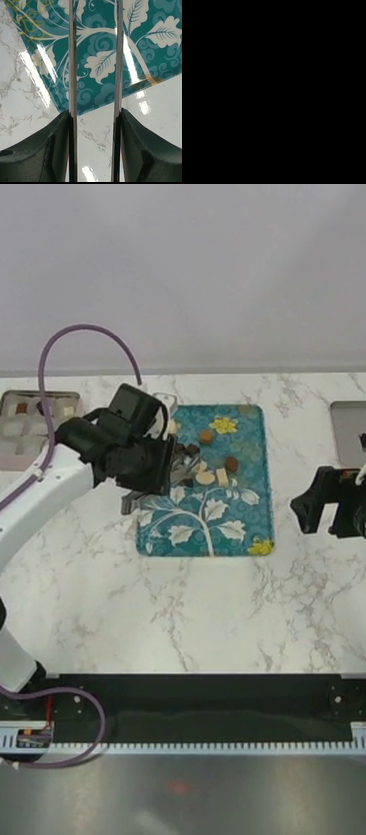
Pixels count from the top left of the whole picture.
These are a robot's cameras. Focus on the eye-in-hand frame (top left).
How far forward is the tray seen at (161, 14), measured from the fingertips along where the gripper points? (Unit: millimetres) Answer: 182
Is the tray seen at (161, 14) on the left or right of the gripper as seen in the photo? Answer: right
